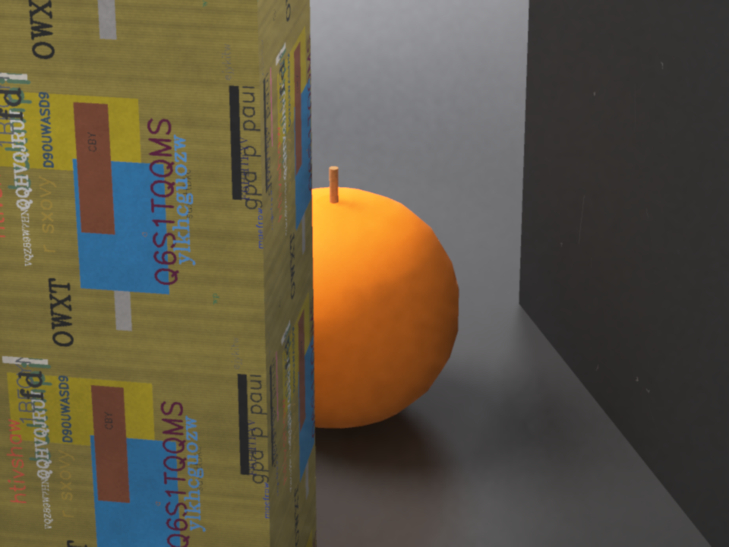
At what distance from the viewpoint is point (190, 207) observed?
45.7 cm

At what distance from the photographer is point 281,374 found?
0.491 m

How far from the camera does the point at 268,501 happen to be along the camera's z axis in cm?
48.6

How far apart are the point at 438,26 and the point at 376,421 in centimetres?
36.2

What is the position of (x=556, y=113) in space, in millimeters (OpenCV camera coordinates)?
(57, -47, 635)

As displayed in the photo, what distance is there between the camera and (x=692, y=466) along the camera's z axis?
1.860 ft

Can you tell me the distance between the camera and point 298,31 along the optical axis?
48.3cm

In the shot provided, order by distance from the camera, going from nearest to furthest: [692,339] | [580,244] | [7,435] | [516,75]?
[7,435], [692,339], [580,244], [516,75]

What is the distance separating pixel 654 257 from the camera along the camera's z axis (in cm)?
57.5

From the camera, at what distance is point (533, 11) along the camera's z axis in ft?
2.112

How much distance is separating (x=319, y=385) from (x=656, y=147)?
11.1 cm

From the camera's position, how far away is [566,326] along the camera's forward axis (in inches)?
25.53

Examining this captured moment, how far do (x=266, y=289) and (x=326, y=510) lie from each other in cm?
12.7

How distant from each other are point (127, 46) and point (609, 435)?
22.7 cm

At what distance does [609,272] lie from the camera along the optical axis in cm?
60.9

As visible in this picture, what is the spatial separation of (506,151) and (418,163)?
35mm

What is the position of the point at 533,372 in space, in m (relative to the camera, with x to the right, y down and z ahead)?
(0.051, 0.030, 0.648)

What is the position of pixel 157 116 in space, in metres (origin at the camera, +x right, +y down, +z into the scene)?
(-0.043, -0.033, 0.450)

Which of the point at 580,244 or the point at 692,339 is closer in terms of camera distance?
the point at 692,339

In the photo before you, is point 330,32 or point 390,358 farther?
point 330,32

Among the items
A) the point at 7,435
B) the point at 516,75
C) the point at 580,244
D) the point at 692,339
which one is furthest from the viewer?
the point at 516,75

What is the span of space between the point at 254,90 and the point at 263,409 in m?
0.075
